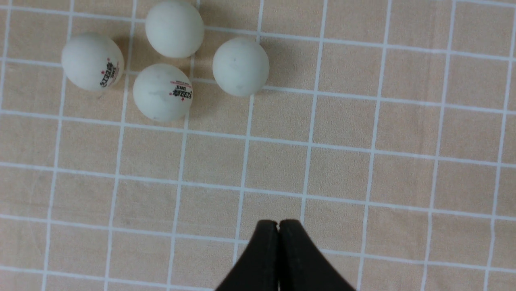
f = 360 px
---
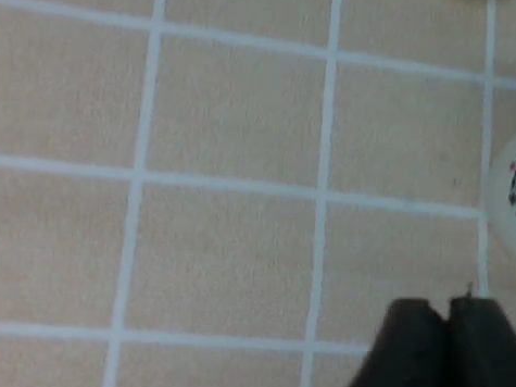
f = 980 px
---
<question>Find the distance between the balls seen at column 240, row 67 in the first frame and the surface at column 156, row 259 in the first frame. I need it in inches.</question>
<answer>6</answer>
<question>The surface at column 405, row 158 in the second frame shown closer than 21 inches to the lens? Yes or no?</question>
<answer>yes</answer>
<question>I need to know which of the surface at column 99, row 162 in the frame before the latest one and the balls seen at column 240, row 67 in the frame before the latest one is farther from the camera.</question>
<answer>surface at column 99, row 162 in the frame before the latest one</answer>
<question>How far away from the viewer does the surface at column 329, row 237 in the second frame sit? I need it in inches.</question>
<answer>10</answer>
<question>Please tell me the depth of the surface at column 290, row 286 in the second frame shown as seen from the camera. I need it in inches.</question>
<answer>10</answer>
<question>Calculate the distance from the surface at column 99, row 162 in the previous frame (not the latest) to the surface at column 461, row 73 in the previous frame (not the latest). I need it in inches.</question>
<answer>11</answer>
